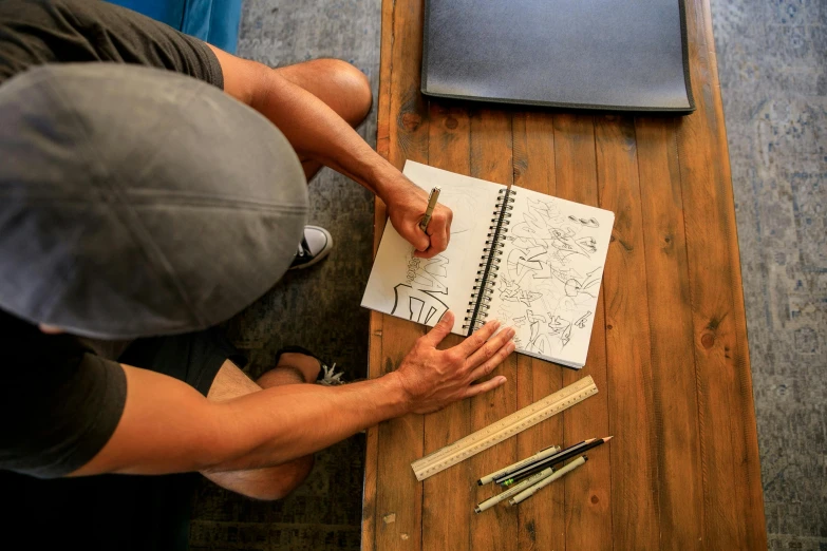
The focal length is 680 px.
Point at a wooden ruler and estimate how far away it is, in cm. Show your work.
Position in the image: (504, 428)
Endpoints: (415, 472), (593, 383)
Size in pixels = √((593 − 415)² + (472 − 383)²) = 199 px
Real size ≈ 30.5 cm
Distance from the camera = focal length × real size ÷ size in pixels = 680 × 30.5 ÷ 199 = 104.2 cm
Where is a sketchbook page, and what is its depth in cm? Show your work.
Position in the image: (550, 274)
Endpoints: (546, 359), (557, 198)
Size in pixels = √((557 − 546)² + (359 − 198)²) = 161 px
Real size ≈ 25.8 cm
Distance from the camera = focal length × real size ÷ size in pixels = 680 × 25.8 ÷ 161 = 109.0 cm
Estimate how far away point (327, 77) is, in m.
1.261
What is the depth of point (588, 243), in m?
1.101
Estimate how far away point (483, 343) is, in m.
1.055
